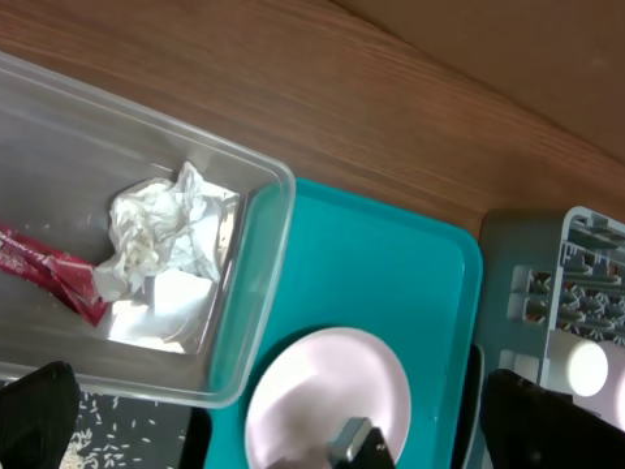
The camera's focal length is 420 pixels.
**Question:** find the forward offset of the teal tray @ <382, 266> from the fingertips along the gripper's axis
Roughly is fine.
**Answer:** About 34 cm.

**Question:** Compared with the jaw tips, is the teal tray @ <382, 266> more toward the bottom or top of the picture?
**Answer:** Top.

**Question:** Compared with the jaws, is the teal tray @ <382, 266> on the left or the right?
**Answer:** Right.

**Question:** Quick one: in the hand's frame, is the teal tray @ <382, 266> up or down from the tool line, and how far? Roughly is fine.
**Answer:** 17 cm down.

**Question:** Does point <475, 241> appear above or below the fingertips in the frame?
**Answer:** Above.

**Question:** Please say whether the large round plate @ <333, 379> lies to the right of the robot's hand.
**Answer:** Yes.

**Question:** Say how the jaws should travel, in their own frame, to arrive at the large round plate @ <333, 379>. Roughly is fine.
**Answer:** 5 cm right; 26 cm down; 26 cm forward.

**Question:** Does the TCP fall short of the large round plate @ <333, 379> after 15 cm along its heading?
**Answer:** Yes.

